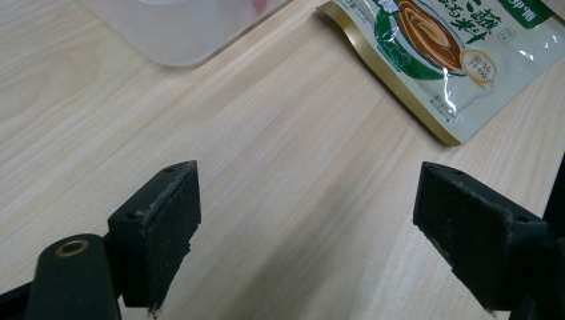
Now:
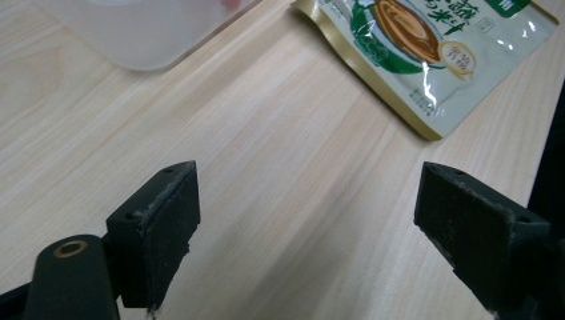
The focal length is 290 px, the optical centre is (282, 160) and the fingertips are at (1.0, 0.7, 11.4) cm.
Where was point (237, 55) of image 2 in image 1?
[264, 55]
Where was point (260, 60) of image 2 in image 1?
[286, 61]
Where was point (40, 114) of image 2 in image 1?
[79, 103]
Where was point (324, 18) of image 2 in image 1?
[349, 22]
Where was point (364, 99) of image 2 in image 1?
[385, 102]
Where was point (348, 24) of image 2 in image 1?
[372, 30]
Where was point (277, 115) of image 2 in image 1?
[301, 114]
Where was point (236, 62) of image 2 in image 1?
[263, 61]
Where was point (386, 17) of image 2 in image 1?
[410, 24]
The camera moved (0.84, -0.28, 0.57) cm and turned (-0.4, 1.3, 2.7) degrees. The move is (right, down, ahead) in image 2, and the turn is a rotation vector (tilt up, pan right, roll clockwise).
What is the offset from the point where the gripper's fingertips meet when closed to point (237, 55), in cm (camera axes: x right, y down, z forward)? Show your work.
Same point in image 1: (264, 55)
Lens distortion: small
Corrected for the turn = (264, 55) rotated by (0.4, -1.3, -2.7) degrees = (252, 54)
Parallax in x = 252 - 237 = 15 px
Pixels from centre = 252 - 282 = -30 px
Depth = (focal length * move right - pixels from centre * move ahead) / parallax = (290 * 0.84 - (-30) * 0.57) / 15 = (243.6 - (-17.1)) / 15 = 260.7 / 15 = 17.4 cm
Right of the camera = (x - centre x) * depth / focal length = (237 - 282) * 17.4 / 290 = -2.7 cm
Down from the camera = (y - centre y) * depth / focal length = (55 - 160) * 17.4 / 290 = -6.3 cm
From the fingertips = (right, down, depth) - fingertips = (-2.7, -6.3, 17.4) - (1.0, 0.7, 11.4) = (-3.7, -7.0, 6.0) cm
If I closed now, would that point be between the fingertips? no
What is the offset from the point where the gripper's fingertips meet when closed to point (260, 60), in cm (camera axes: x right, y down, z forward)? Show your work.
Same point in image 1: (286, 61)
Lens distortion: small
Corrected for the turn = (286, 61) rotated by (0.4, -1.3, -2.7) degrees = (275, 59)
Parallax in x = 275 - 260 = 15 px
Pixels from centre = 275 - 282 = -7 px
Depth = (focal length * move right - pixels from centre * move ahead) / parallax = (290 * 0.84 - (-7) * 0.57) / 15 = (243.6 - (-3.99)) / 15 = 247.59 / 15 = 16.5 cm
Right of the camera = (x - centre x) * depth / focal length = (260 - 282) * 16.5 / 290 = -1.3 cm
Down from the camera = (y - centre y) * depth / focal length = (60 - 160) * 16.5 / 290 = -5.7 cm
From the fingertips = (right, down, depth) - fingertips = (-1.3, -5.7, 16.5) - (1.0, 0.7, 11.4) = (-2.3, -6.4, 5.1) cm
If I closed now, would that point be between the fingertips? no
